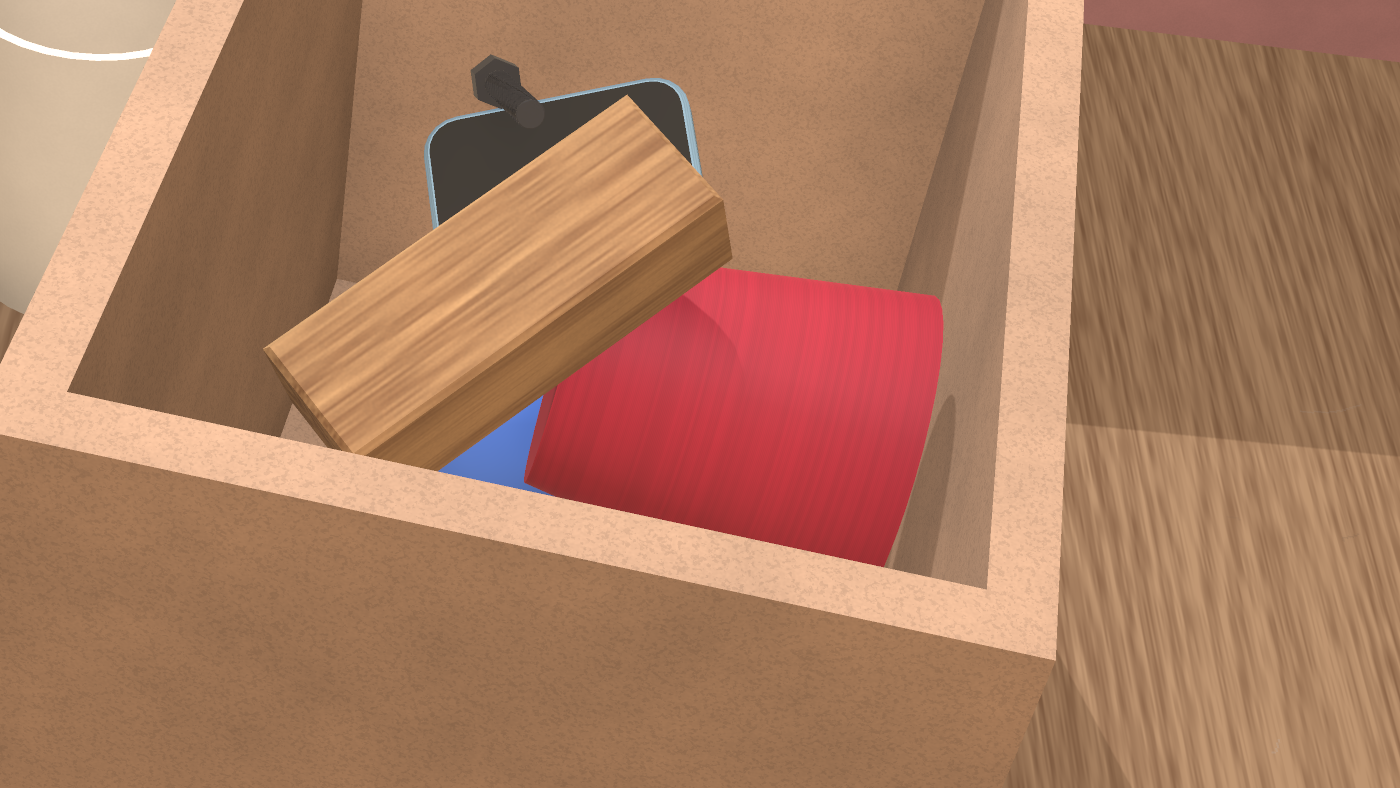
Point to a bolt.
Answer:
(506,91)

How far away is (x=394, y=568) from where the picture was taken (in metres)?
0.47

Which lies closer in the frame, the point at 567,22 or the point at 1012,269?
the point at 1012,269

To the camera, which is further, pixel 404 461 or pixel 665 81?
pixel 665 81

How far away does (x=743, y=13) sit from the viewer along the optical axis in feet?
2.37

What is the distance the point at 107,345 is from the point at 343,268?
0.32 m

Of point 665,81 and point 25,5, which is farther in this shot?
point 25,5

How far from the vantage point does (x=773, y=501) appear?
1.855ft

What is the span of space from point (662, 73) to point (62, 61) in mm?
169

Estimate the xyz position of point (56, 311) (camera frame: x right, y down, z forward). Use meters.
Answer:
(-0.121, -0.016, 0.482)

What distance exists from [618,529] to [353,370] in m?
0.09

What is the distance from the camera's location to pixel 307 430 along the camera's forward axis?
766 mm

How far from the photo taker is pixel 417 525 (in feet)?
1.51

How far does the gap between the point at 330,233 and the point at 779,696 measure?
34.0 cm

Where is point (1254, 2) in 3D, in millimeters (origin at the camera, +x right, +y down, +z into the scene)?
(242, -171, 1116)

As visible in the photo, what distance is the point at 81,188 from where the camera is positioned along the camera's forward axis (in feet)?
2.44

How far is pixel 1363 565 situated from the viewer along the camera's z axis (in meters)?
0.81

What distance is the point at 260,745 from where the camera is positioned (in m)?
0.51
